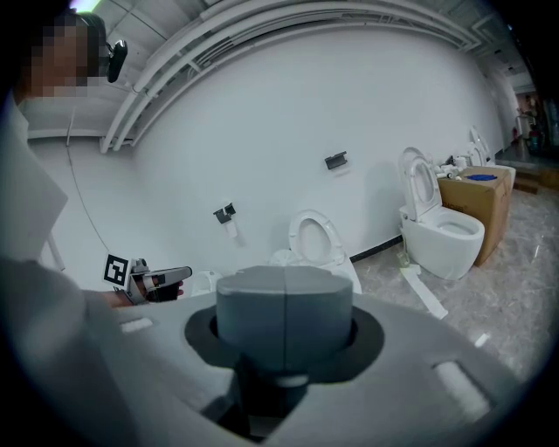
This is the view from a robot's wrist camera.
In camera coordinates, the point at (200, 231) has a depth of 1.389 m.
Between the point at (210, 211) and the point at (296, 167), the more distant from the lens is the point at (210, 211).
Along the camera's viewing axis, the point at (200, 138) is 1.086 m out.
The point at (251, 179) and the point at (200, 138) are 0.712 m apart.
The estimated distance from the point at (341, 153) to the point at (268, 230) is 0.962 m.
